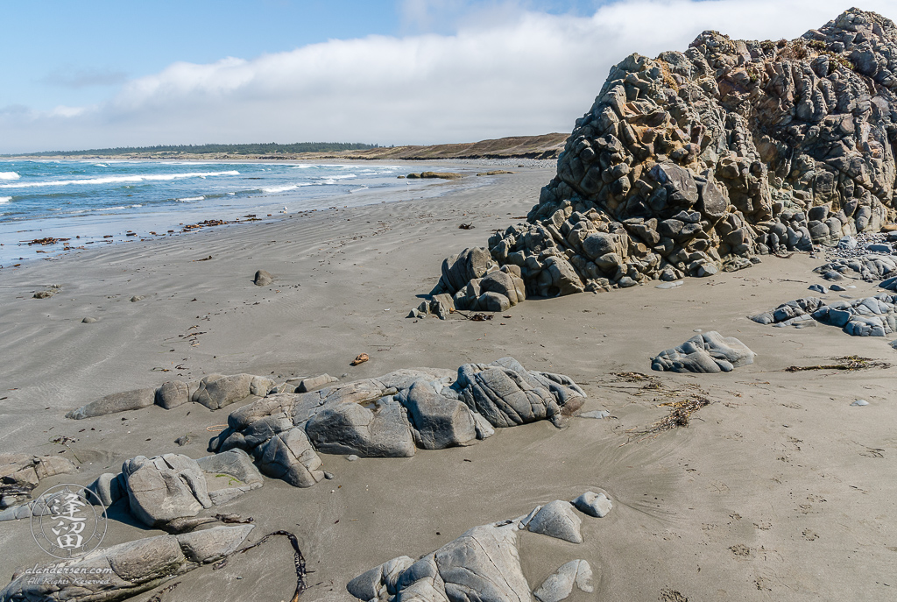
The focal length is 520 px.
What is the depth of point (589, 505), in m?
3.463
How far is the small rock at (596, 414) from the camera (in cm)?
470.7
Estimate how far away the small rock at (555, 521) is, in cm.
325.0
